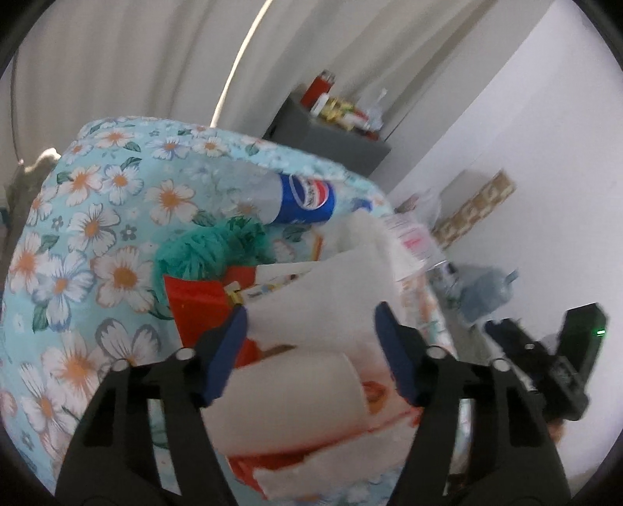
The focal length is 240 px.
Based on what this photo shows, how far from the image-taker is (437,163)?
125.0 cm

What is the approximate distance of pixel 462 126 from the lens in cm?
101.5

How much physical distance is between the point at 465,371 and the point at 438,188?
1.75 m

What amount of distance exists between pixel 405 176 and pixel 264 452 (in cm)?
139.7

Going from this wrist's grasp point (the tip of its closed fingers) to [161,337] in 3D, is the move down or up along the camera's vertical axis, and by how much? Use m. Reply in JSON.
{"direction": "down", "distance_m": 0.034}

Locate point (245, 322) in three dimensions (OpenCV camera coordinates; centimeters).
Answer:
(-3.3, 3.5, 10.8)

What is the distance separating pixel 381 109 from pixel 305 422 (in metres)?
1.50

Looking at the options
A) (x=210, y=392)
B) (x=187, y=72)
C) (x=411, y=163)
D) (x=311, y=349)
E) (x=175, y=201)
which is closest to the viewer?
(x=210, y=392)

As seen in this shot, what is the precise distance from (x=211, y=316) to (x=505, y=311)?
1.84m

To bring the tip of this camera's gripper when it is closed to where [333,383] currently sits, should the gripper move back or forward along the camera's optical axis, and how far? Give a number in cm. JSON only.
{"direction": "back", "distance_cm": 2.4}

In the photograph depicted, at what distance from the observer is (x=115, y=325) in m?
0.13

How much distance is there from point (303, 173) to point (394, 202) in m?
1.21

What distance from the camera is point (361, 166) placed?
1.19 metres

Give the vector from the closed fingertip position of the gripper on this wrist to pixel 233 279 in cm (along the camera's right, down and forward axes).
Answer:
(-6.6, -1.0, 6.0)

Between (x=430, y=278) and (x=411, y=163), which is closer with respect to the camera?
(x=411, y=163)

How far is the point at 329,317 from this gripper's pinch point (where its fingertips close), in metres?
0.01

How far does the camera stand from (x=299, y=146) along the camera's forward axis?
0.91 metres

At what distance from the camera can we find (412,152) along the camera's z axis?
1.20 metres

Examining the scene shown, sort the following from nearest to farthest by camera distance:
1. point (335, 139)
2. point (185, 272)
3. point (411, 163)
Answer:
point (185, 272)
point (335, 139)
point (411, 163)

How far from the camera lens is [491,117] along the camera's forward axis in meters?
1.00

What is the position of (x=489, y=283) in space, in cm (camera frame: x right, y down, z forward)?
(109.8, 21.7, 120.0)

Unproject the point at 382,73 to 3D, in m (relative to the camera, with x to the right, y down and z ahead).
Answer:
(0.380, -0.974, 1.033)

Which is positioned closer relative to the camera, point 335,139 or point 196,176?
point 196,176

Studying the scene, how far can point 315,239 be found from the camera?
1.015 ft

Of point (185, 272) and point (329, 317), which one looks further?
point (185, 272)

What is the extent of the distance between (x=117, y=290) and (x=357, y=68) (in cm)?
134.9

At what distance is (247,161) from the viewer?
1.096 ft
